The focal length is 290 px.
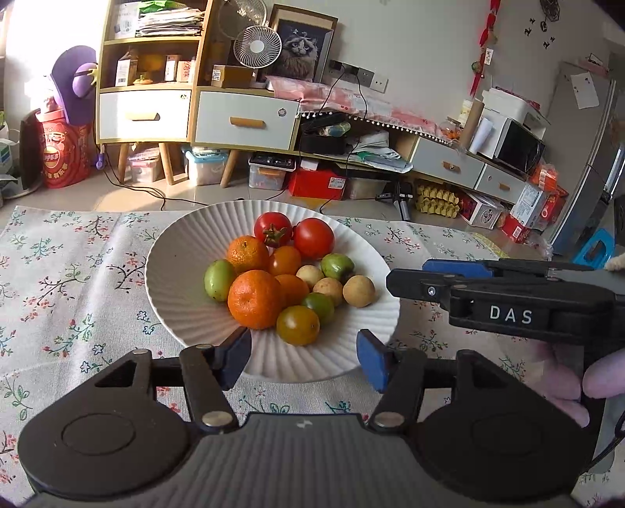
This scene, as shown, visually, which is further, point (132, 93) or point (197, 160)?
point (197, 160)

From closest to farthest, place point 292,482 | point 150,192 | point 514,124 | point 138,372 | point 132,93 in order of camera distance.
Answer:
point 292,482 < point 138,372 < point 132,93 < point 150,192 < point 514,124

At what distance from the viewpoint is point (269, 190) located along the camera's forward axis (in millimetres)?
1153

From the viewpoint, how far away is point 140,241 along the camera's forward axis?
0.878 feet

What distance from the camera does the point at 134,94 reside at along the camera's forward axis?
74.6 centimetres

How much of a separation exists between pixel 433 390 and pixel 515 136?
154.6 cm

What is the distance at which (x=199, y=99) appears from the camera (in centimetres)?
82.6

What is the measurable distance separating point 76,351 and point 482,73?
6.145ft

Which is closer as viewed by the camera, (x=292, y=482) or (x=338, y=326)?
(x=292, y=482)

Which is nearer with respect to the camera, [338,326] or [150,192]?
[338,326]

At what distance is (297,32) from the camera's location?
912 mm

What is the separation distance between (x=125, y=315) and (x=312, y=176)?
1.024m

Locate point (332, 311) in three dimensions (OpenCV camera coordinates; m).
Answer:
(0.022, 0.033, 0.217)

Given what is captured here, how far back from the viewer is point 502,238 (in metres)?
1.460

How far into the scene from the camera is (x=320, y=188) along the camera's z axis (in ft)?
3.829

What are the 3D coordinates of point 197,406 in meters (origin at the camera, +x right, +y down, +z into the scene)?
(-0.027, 0.035, 0.064)

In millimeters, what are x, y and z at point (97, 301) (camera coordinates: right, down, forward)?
(-173, 28, 199)

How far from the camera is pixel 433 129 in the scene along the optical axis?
110.7 centimetres

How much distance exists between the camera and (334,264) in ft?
0.810

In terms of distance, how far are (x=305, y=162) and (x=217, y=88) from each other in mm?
455

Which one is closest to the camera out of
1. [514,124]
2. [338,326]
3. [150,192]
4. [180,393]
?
[180,393]

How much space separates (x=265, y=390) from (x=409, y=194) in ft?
3.953

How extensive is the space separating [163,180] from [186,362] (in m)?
1.164
